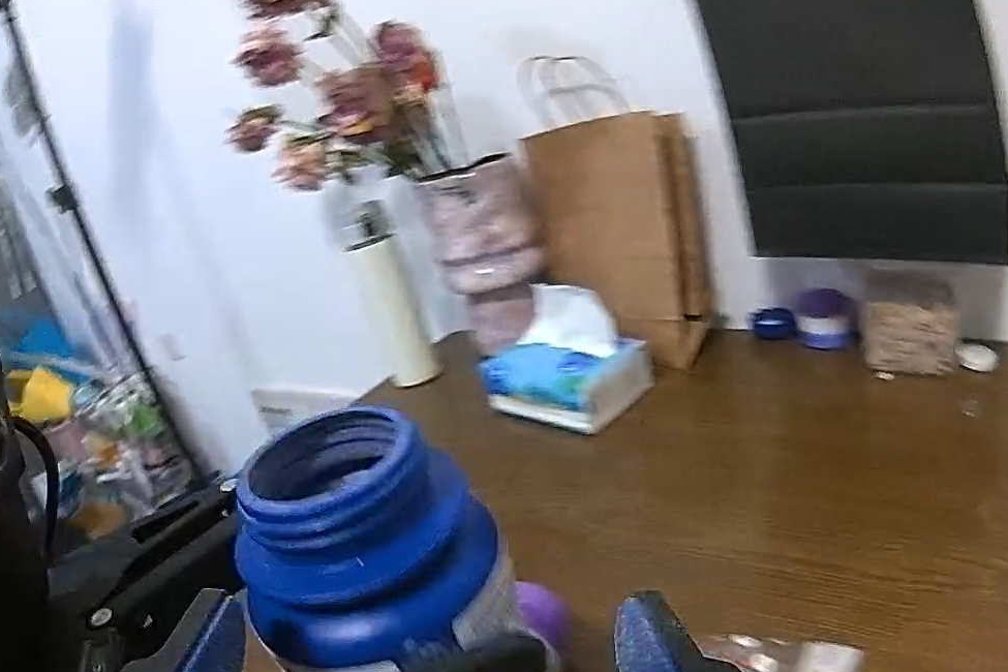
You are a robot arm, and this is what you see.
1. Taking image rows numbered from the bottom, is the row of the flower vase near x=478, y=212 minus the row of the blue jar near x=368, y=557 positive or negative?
positive
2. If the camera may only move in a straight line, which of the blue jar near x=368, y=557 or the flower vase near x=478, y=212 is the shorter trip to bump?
the blue jar
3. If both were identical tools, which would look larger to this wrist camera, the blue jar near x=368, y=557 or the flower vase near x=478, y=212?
the blue jar
